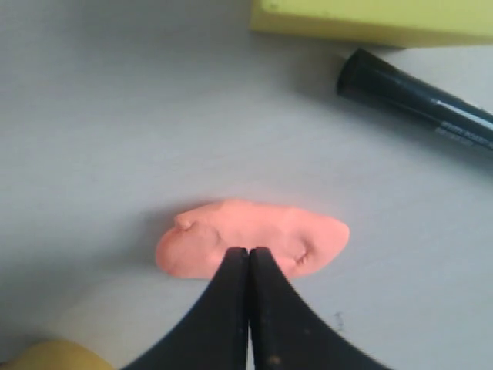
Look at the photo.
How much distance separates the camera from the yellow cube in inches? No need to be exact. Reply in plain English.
It's roughly 3 in from the lens.
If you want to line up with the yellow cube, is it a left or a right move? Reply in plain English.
Hmm, right.
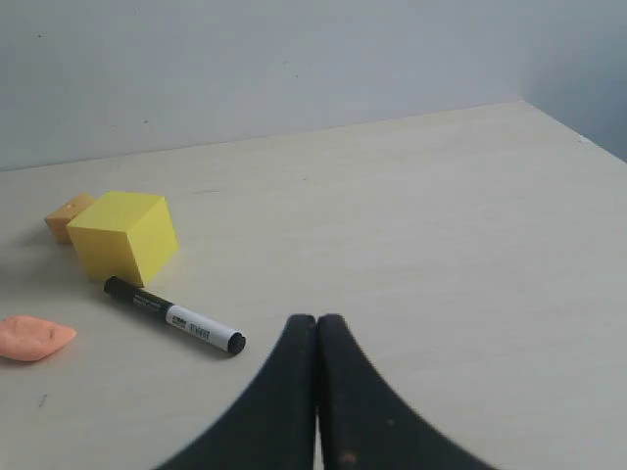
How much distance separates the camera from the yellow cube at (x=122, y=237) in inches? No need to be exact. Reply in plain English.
It's roughly 16 in from the lens.
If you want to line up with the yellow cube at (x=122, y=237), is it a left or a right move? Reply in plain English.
Hmm, left.
